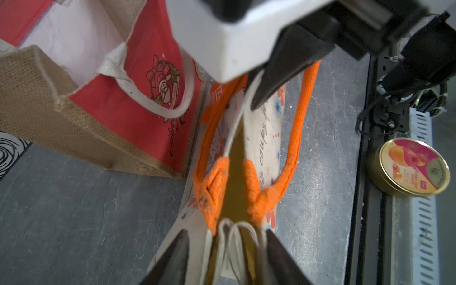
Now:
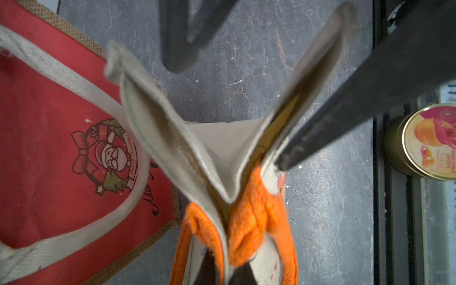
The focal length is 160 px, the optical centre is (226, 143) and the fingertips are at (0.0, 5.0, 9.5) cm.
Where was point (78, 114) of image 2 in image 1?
[161, 47]
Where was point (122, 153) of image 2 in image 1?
[169, 93]
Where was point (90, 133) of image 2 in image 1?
[161, 64]
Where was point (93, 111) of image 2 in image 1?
[168, 52]
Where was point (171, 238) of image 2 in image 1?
[171, 188]
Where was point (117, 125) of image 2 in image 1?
[174, 73]
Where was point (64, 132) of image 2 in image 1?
[151, 50]
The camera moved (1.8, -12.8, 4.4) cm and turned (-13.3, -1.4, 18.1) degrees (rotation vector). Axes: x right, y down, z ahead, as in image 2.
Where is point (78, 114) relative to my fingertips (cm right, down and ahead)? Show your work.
Match in image 1: (161, 47)
Lens distortion: small, but non-square pixels can throw off triangulation
Depth by eye: about 17.7 cm
Right of the camera: about -16.5 cm
Down from the camera: about -3.1 cm
From the fingertips = (right, down, depth) - fingertips = (-16.5, -3.1, 17.7) - (0.0, 5.0, 9.5) = (-16.5, -8.1, 8.2) cm
Between the fingers? no
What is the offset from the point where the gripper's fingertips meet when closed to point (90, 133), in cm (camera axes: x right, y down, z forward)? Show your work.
Match in image 1: (161, 64)
Lens distortion: small, but non-square pixels can throw off triangulation
Depth by eye: about 18.8 cm
Right of the camera = (x - centre x) * depth / focal length = (90 - 226) * 18.8 / 160 = -16.0 cm
Down from the camera = (y - centre y) * depth / focal length = (133 - 143) * 18.8 / 160 = -1.2 cm
From the fingertips = (right, down, depth) - fingertips = (-16.0, -1.2, 18.8) - (0.0, 5.0, 9.5) = (-16.0, -6.2, 9.3) cm
Between the fingers? no
